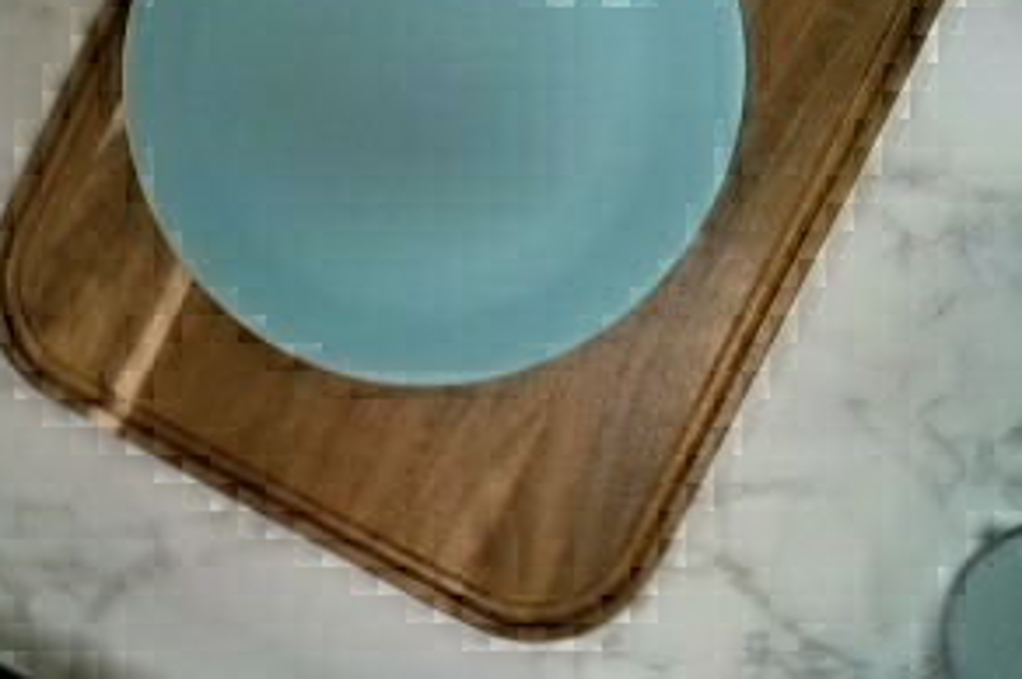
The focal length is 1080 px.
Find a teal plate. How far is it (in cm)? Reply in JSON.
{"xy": [432, 141], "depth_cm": 45.4}
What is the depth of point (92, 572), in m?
0.479
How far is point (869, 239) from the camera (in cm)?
45.0
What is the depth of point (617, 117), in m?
0.443
